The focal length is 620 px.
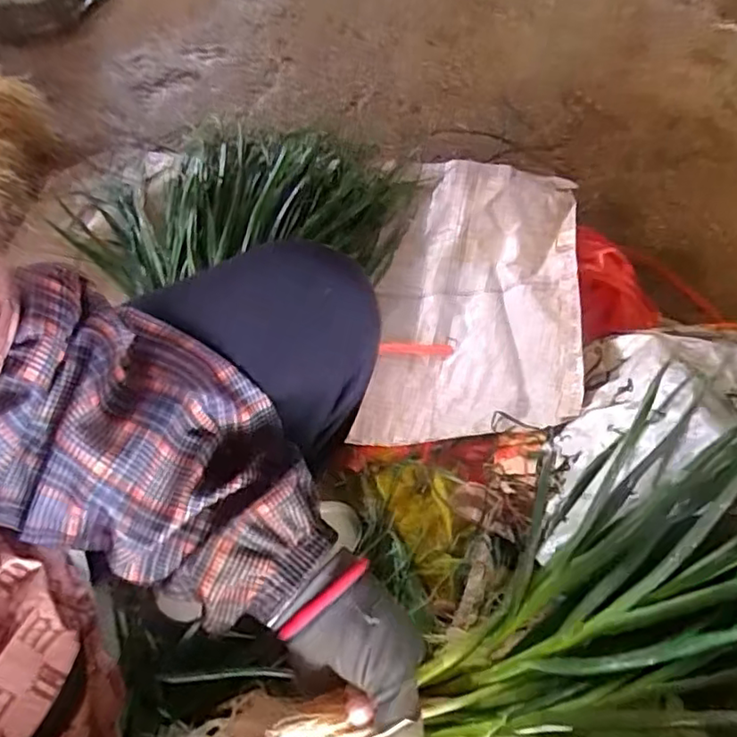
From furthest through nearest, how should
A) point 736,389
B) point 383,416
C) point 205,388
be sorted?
1. point 383,416
2. point 736,389
3. point 205,388

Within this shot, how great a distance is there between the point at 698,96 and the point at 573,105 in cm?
23.4

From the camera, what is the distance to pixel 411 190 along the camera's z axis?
3.369ft

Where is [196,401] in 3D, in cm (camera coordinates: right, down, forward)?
(-9.8, 1.9, 35.5)

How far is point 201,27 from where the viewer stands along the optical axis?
4.213 ft

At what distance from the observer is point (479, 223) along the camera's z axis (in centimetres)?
93.7

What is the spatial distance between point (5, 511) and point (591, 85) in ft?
3.977

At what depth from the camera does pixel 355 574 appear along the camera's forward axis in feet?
1.150

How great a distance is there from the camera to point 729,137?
1081mm

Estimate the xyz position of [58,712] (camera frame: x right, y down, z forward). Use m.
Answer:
(-0.171, 0.190, 0.345)

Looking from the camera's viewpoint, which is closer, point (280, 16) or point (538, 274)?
point (538, 274)

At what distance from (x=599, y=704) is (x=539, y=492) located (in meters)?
0.266

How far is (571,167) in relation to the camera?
1081 millimetres

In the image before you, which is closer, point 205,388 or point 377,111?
point 205,388

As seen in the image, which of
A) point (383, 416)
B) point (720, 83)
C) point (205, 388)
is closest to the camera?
point (205, 388)

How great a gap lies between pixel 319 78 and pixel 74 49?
0.537 m

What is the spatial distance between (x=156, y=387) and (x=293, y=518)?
0.106 meters

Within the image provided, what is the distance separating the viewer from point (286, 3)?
1316mm

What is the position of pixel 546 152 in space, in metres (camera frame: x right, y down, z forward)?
(0.311, -0.378, 1.092)

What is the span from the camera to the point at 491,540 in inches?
25.25

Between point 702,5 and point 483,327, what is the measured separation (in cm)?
94.8

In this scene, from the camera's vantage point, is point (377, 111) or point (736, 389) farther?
point (377, 111)

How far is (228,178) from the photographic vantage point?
970 millimetres
